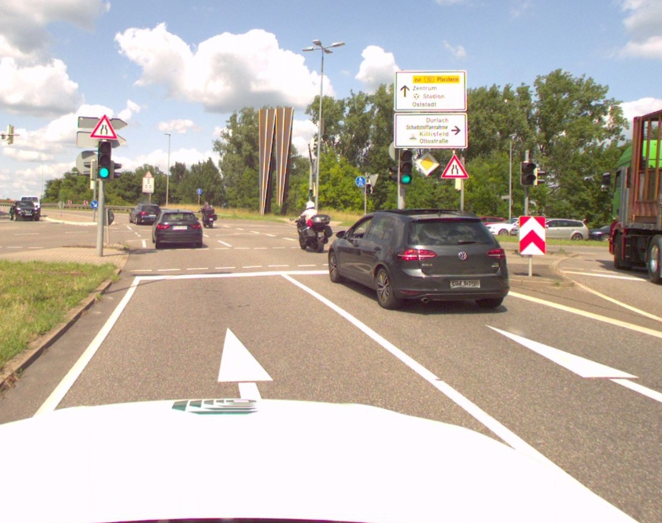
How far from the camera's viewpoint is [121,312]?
23.8ft

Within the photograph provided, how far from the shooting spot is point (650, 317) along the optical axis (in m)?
8.48

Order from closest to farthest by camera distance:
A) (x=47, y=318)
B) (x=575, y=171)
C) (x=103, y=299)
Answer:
(x=47, y=318) < (x=103, y=299) < (x=575, y=171)

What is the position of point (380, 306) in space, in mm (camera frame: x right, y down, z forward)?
(636, 644, 8367)

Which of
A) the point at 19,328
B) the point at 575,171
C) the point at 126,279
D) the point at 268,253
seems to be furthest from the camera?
the point at 575,171

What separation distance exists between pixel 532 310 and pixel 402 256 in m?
2.11

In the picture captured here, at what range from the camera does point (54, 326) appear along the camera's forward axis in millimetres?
5833

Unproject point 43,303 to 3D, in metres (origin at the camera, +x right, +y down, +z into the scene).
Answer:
(-4.13, 0.64, 6.83)

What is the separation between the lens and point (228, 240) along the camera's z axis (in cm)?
2224

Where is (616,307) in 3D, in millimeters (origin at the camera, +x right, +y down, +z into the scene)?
(4057, 619, 9114)

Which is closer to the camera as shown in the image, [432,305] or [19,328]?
[19,328]

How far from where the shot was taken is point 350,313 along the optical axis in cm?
768

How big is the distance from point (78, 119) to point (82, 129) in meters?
0.32

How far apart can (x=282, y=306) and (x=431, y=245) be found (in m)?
2.34

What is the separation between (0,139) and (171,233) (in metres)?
19.3

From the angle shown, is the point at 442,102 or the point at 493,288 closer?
the point at 493,288

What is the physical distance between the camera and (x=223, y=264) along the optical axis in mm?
13458

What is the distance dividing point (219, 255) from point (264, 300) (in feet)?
25.0

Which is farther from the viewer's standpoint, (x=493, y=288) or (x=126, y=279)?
(x=126, y=279)

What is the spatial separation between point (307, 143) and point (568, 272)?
80.3 feet

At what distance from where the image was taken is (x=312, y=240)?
56.7 ft

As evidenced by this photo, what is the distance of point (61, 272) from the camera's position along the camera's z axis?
34.2 ft

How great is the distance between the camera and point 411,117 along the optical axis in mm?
17247
